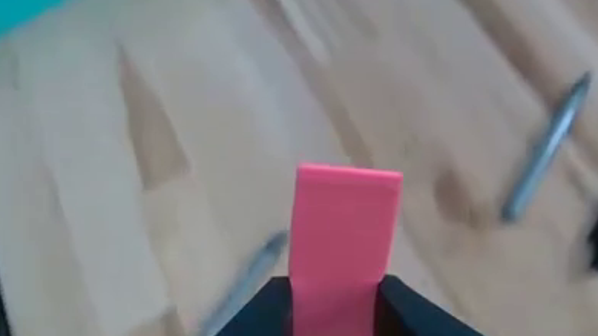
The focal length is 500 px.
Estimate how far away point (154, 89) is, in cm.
31.3
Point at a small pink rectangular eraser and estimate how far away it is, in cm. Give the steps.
Location: (341, 261)
Edges: (288, 265), (381, 276)
Size in the image = sqrt((381 - 288)^2 + (276 - 265)^2) = 94 px
Real size: about 1.8 cm
Distance = focal length * real size / size in the image = 500 * 1.8 / 94 = 9.6 cm
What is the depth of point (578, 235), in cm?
23.5
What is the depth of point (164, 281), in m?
0.27
